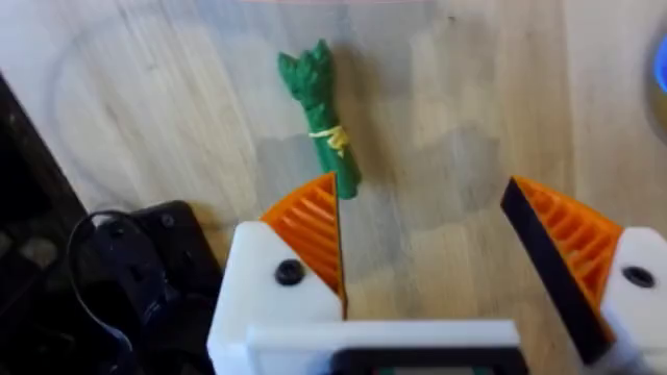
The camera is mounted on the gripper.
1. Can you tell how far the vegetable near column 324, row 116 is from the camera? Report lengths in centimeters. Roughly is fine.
Somewhere near 23 centimeters.
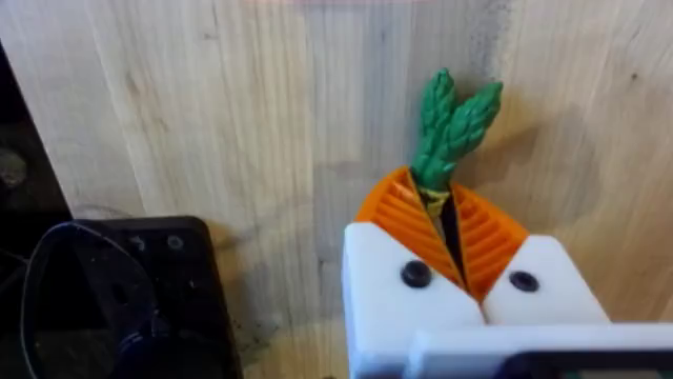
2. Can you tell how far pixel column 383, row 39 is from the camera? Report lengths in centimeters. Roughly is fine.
Somewhere near 15 centimeters.
